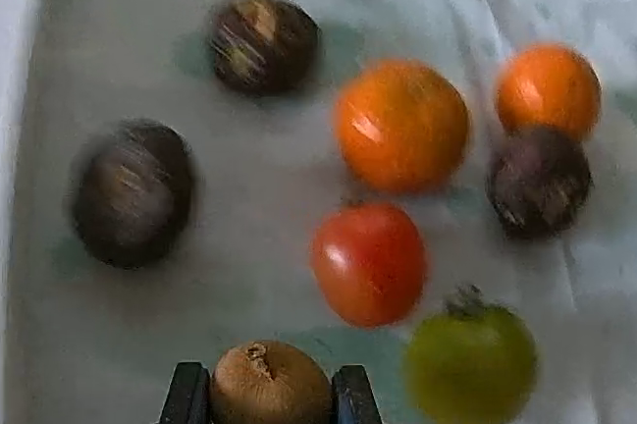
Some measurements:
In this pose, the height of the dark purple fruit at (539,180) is 28 millimetres.
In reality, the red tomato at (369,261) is 30 millimetres wide.
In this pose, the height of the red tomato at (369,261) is 27 millimetres.
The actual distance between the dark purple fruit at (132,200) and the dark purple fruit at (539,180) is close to 123 millimetres.
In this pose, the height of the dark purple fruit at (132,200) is 31 millimetres.
